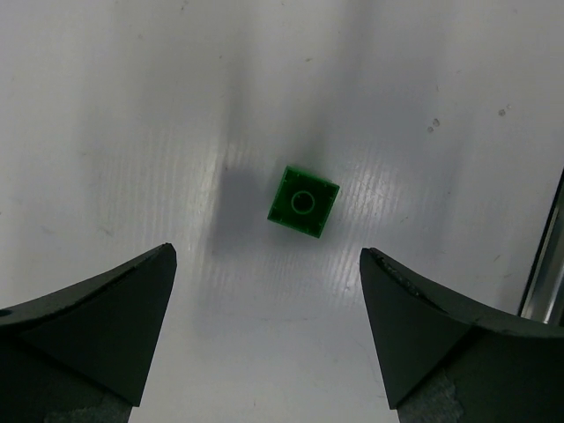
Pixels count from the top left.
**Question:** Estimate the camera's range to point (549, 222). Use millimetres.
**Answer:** approx. 211 millimetres

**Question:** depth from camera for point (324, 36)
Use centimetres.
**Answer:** approx. 19.3 centimetres

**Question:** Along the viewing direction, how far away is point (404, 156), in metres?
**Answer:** approx. 0.205 metres

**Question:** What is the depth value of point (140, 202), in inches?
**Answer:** approx. 8.4 inches

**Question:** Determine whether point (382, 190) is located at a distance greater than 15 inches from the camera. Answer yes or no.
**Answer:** no

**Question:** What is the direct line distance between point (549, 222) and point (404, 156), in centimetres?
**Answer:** approx. 10.0 centimetres

